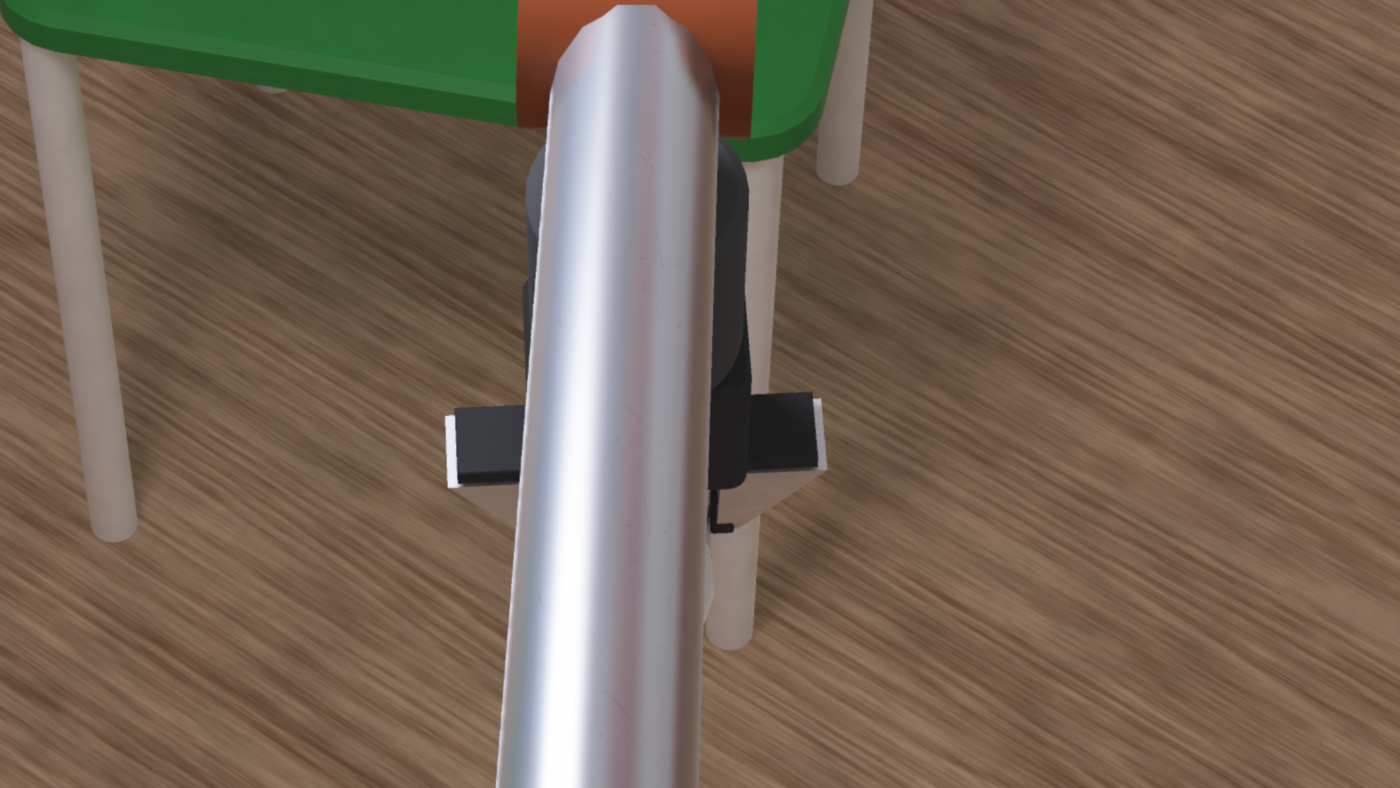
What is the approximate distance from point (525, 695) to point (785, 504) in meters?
1.683

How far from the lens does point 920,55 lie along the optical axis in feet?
8.965

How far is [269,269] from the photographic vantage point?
2.598m

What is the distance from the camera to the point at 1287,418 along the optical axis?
2.544m

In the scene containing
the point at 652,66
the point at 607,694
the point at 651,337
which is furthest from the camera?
the point at 652,66

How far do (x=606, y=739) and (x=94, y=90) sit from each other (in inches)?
76.97

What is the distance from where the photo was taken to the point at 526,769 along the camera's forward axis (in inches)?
31.24

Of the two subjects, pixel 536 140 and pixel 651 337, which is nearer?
pixel 651 337

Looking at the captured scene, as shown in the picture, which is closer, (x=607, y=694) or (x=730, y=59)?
(x=607, y=694)

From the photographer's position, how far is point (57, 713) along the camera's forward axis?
237.9cm

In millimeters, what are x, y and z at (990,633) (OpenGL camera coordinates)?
(174, -143, -2434)

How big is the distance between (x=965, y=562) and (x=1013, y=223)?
0.278m

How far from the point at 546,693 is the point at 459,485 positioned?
350mm

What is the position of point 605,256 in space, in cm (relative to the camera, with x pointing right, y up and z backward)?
(-2.1, 3.0, -89.7)

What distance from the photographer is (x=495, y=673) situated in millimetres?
2405

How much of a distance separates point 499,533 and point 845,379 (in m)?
0.248

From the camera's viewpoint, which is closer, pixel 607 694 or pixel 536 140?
pixel 607 694

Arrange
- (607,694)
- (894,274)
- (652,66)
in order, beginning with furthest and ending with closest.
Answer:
(894,274) → (652,66) → (607,694)

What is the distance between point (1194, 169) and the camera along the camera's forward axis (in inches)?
105.29

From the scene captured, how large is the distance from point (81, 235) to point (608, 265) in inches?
54.55

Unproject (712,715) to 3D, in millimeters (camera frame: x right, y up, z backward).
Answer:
(7, -189, -2391)

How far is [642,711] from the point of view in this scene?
0.801 metres

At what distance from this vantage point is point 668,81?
3.102 feet
